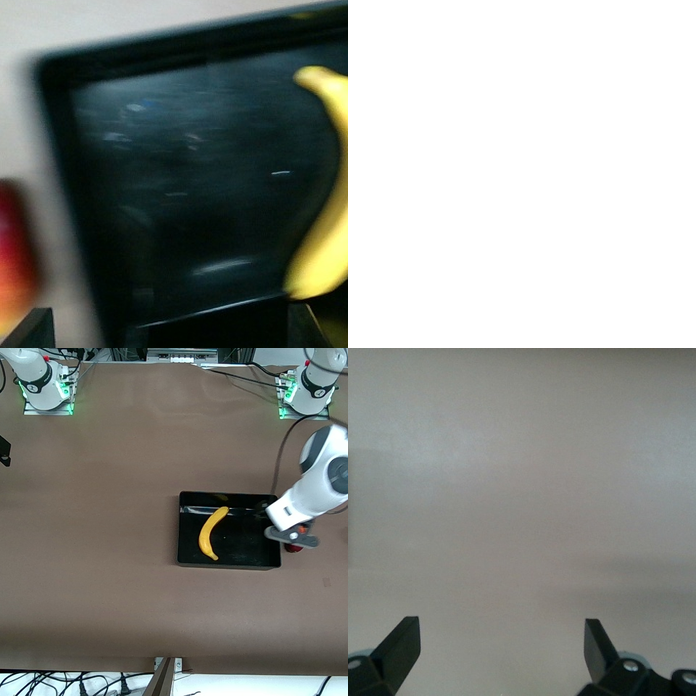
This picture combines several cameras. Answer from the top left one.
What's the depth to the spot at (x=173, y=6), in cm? The spot at (x=173, y=6) has a depth from the camera of 29.8cm.
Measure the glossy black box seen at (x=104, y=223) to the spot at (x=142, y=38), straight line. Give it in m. The glossy black box seen at (x=104, y=223) and the spot at (x=142, y=38) sit about 0.161m from each other.
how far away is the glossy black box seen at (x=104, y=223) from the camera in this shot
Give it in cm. The range from the camera to the glossy black box seen at (x=104, y=223) is 32.8cm.
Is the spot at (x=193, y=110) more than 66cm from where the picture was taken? no
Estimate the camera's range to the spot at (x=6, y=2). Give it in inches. In this image, the depth of the spot at (x=6, y=2) is roughly 11.4in.
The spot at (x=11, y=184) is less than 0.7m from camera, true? yes
